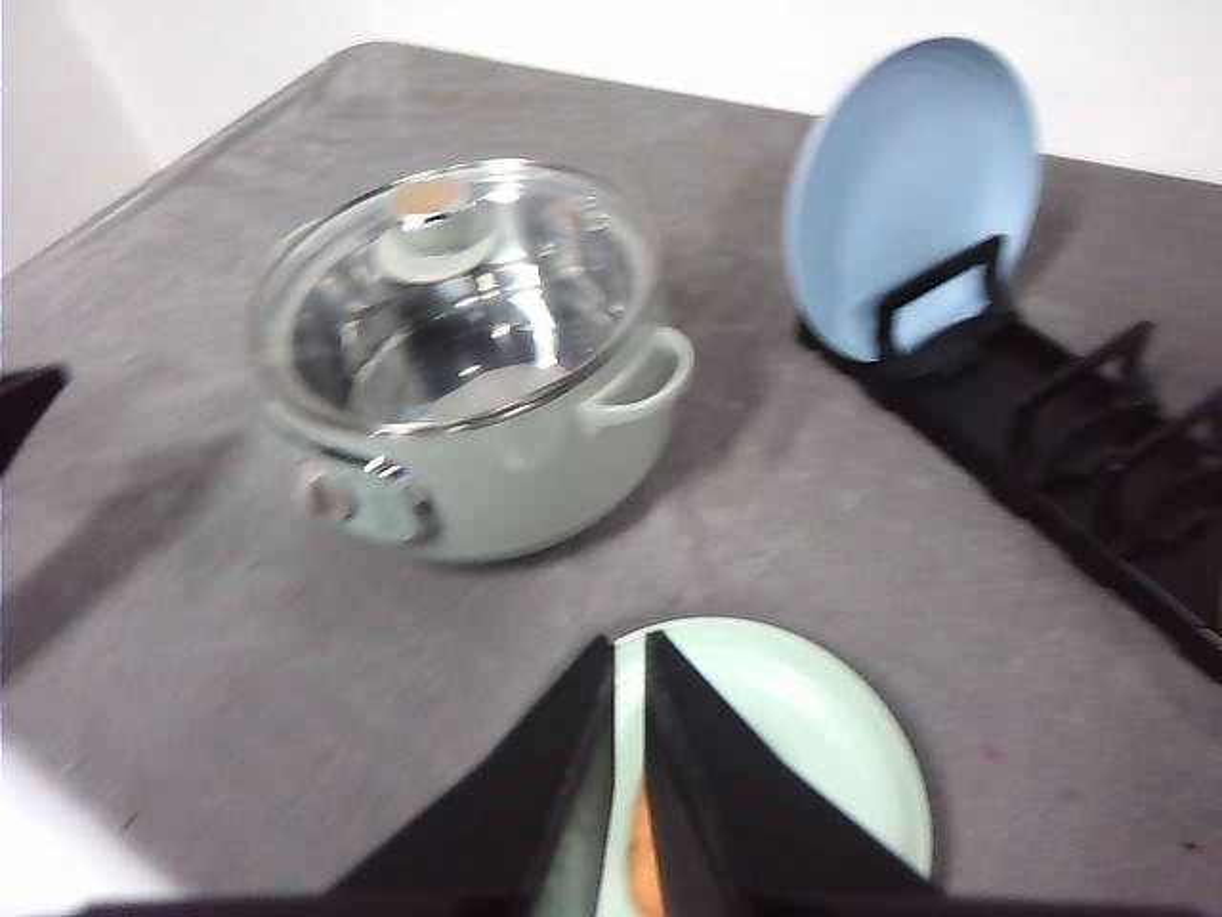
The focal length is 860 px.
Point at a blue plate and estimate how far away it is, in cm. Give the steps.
Position in the image: (919, 167)
Edges: (789, 268), (1030, 110)
Size in the image = √((1030 − 789)² + (268 − 110)²) = 288 px
Physical size ≈ 19.5 cm
Distance = focal length × physical size / size in the image = 860 × 19.5 / 288 = 58.2 cm
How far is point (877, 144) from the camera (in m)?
0.546
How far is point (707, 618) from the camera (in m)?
0.498
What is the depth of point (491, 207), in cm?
57.4
